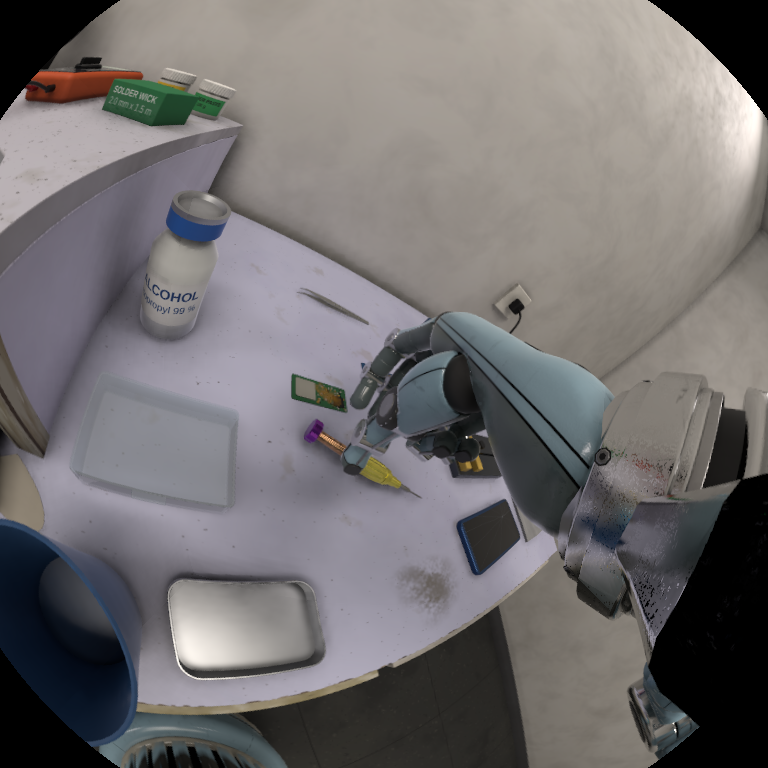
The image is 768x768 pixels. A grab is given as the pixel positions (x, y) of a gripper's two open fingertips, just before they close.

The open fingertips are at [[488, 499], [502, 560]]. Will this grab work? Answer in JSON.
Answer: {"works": true}

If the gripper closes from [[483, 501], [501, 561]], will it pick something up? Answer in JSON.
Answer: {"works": true}

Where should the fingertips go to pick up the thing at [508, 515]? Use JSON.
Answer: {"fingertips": [[479, 502], [502, 562]]}

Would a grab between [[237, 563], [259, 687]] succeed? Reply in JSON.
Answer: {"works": true}

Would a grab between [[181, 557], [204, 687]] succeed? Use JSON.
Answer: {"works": false, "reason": "blocked"}

